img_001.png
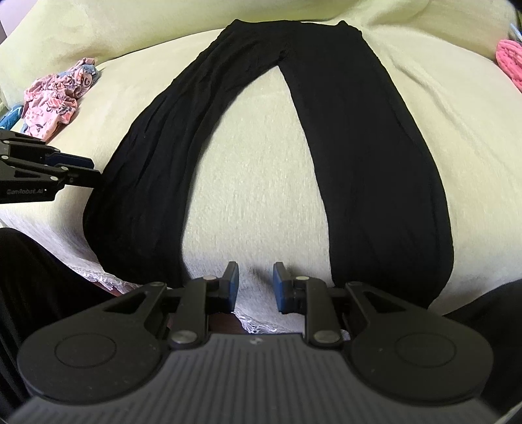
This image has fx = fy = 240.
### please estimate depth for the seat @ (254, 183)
It's about 20.1 cm away.

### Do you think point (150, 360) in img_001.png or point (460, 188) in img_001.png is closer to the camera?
I'd say point (150, 360) in img_001.png.

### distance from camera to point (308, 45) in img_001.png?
Roughly 31.6 cm from the viewpoint.

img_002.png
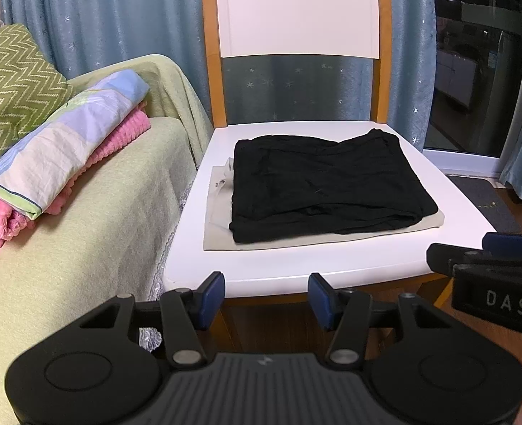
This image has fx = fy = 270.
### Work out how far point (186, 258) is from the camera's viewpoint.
24.4 cm, roughly.

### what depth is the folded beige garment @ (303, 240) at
I'd say 24.7 cm.

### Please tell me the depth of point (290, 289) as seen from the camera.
It's 22.5 cm away.

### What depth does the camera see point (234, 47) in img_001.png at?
Around 34.8 cm.

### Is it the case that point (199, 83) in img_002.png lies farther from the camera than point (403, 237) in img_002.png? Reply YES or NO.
YES

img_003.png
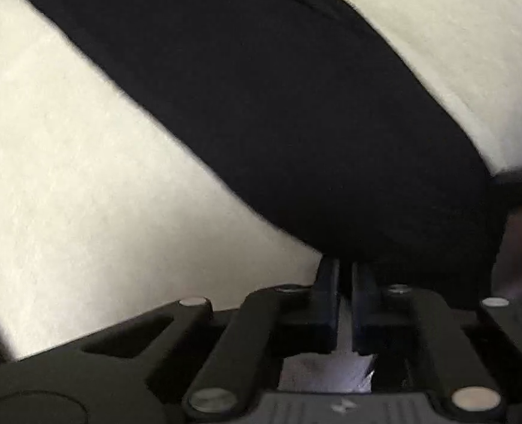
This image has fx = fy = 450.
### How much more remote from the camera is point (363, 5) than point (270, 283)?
The gap is 6.9 cm.

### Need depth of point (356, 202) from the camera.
Looks like 17.4 cm.

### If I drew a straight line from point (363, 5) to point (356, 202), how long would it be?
About 12.3 cm apart.

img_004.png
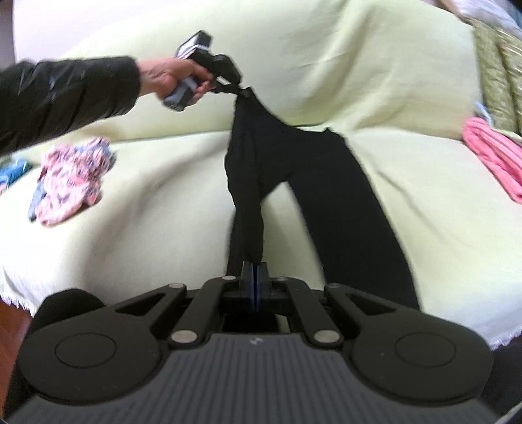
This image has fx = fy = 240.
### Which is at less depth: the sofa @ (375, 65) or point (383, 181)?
Point (383, 181) is in front.

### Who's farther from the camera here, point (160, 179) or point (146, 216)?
point (160, 179)

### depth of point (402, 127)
Looks like 59.7 cm.

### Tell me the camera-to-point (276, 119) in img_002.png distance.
Close to 77.8 cm.

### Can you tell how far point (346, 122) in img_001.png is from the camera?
About 21.1 cm from the camera.

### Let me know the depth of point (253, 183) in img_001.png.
I'd say 20.1 cm.

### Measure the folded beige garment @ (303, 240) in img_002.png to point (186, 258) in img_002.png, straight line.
Somewhere around 11.2 cm.

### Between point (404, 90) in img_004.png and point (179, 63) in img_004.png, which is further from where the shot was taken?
Point (404, 90) in img_004.png is further away.

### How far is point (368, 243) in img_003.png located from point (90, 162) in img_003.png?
I'd say 11.2 cm.

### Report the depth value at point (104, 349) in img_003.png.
The camera is 8.3 cm from point (104, 349) in img_003.png.

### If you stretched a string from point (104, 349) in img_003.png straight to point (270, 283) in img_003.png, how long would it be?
It's about 8.2 cm.

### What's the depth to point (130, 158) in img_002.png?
Maybe 46.2 cm.

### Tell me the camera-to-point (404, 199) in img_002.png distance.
24.8 cm, roughly.

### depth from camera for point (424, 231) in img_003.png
Point (424, 231) in img_003.png sits about 17.9 cm away.

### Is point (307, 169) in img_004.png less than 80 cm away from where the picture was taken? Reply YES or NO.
YES

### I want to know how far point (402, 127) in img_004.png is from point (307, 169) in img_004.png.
I'd say 40.3 cm.

